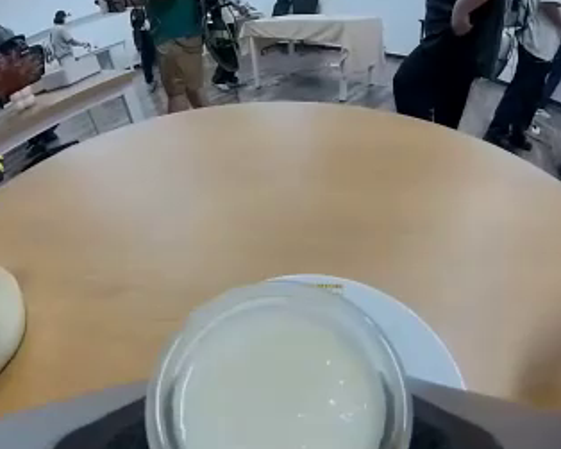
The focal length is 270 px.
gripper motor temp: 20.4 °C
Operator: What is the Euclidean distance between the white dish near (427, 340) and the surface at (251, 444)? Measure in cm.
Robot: 10.6 cm.
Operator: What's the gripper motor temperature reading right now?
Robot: 20.4 °C
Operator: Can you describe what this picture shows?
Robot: A wrist camera view over a round wooden table with a clear container of white contents in front of a white plate, and people standing around a room with other tables behind.
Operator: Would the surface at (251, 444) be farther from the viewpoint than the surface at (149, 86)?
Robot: Nope.
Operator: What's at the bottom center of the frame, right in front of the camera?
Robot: It's a clear, round container with something milky white in it.
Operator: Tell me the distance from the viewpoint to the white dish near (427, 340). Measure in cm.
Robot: 12.4 cm.
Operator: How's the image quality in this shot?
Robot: Bright but soft and slightly blurry
